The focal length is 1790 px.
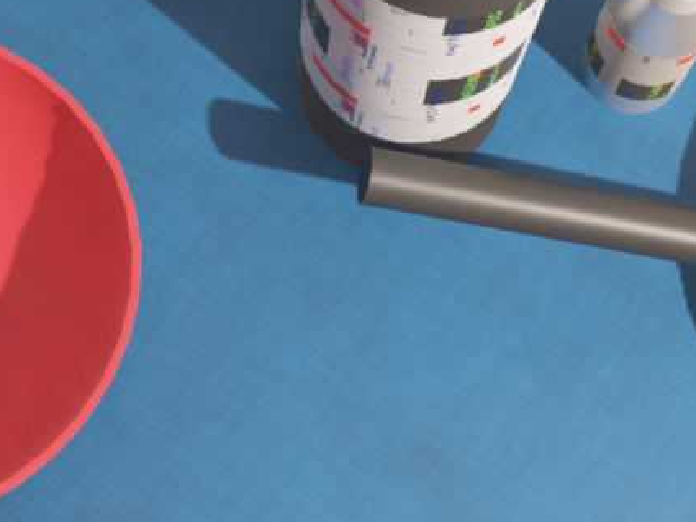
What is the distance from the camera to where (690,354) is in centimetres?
72.4

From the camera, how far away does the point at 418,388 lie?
0.712 meters

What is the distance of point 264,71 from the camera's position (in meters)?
0.747

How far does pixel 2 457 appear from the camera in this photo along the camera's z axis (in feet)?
2.191

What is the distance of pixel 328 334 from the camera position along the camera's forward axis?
2.348 feet

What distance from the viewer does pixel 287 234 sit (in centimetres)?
72.7

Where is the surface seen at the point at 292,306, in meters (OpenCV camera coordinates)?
(-0.022, 0.018, 0.718)

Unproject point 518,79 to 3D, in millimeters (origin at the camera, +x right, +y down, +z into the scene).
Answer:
(72, -77, 754)

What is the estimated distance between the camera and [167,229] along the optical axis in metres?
0.724

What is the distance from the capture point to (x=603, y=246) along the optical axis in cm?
68.4

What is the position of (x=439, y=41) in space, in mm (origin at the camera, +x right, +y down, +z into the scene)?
(31, -75, 607)

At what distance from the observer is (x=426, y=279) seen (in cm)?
72.5
